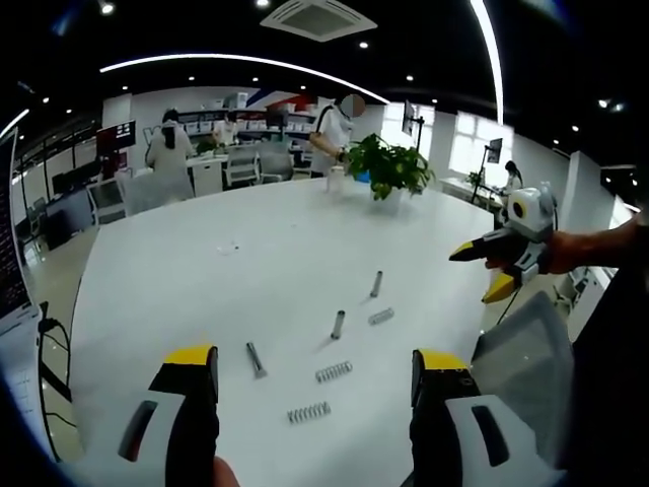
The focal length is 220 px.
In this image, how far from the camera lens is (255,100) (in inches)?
190.10

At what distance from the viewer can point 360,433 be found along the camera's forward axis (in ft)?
0.626

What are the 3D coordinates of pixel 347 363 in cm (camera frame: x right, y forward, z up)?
(4.2, 28.5, -16.3)

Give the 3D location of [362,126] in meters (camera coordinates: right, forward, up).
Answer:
(1.366, 5.820, 3.982)

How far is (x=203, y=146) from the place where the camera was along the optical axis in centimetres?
286.1

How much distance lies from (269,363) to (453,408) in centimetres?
27.5

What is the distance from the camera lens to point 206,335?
0.984ft

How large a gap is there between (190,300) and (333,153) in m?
1.457

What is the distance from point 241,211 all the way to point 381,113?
6491 millimetres

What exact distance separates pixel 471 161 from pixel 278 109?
472.2 cm

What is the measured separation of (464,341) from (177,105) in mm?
6380

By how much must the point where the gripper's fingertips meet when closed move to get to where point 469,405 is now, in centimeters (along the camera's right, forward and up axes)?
(5.3, -6.6, 0.1)

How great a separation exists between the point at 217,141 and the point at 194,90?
7.234 ft

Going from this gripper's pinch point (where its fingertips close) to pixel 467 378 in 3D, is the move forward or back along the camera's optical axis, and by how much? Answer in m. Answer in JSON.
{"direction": "back", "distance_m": 0.048}

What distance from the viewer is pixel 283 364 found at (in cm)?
27.7

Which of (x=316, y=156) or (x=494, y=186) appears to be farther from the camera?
(x=494, y=186)

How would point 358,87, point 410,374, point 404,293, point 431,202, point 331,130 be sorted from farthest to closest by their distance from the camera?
point 358,87 > point 331,130 > point 431,202 > point 404,293 > point 410,374

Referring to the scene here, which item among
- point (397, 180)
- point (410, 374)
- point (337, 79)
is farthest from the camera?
point (337, 79)

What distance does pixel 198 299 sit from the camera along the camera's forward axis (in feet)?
1.199

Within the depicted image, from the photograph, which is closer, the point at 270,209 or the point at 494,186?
the point at 270,209

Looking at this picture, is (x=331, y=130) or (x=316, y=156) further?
(x=316, y=156)

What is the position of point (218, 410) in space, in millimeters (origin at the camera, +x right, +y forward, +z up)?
(-128, 197, -200)

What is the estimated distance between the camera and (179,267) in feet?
1.456

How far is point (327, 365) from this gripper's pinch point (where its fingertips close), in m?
0.198

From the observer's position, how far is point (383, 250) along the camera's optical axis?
1.999 feet

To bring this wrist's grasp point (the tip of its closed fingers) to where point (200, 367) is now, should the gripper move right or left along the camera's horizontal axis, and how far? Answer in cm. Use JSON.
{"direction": "left", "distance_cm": 5.7}

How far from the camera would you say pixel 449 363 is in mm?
85
